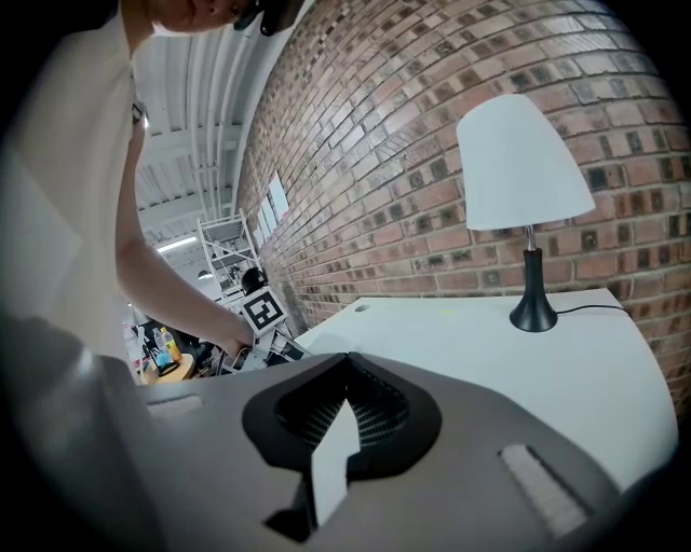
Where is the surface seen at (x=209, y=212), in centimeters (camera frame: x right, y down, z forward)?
(-270.0, -122.4, 254.1)

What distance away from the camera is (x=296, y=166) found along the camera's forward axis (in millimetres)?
754

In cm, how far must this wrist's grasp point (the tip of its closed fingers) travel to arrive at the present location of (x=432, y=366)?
21.8

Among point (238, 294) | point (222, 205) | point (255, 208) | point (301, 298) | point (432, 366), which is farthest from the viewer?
point (222, 205)

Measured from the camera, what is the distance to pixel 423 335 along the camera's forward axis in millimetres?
319

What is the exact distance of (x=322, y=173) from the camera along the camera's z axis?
2.091 feet

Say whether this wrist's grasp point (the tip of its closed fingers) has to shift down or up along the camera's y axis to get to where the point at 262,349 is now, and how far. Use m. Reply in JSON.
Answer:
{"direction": "down", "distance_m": 0.070}

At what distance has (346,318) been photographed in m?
0.560

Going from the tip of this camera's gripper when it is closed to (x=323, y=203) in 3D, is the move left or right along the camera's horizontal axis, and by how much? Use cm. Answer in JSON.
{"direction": "left", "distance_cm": 10.0}

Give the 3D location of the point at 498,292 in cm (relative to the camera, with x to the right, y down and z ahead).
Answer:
(38.3, 4.6, 32.3)

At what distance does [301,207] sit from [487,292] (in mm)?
902

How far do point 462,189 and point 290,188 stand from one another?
0.877 meters

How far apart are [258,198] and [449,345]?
1.733 meters

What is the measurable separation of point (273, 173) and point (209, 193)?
2.110 m

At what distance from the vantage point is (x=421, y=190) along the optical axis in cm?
38.7

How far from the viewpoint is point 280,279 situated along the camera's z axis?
64.38 inches

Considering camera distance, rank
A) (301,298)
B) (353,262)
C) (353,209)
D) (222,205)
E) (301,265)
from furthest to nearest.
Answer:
(222,205) > (301,298) > (301,265) > (353,262) > (353,209)

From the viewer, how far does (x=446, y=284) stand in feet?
1.400

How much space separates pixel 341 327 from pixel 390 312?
6.29 inches

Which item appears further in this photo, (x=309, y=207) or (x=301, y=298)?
(x=301, y=298)

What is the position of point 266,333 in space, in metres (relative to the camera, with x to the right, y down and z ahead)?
(-0.133, 0.098, 0.244)

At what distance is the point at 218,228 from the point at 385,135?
2.345 m

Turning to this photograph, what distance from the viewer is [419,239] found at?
0.446 meters

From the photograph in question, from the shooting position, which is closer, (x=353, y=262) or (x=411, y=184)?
(x=411, y=184)

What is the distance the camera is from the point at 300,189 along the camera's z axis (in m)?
0.795

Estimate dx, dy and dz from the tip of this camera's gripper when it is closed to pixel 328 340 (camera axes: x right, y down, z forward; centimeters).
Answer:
(-4.5, 13.5, 33.9)

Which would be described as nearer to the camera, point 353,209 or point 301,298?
point 353,209
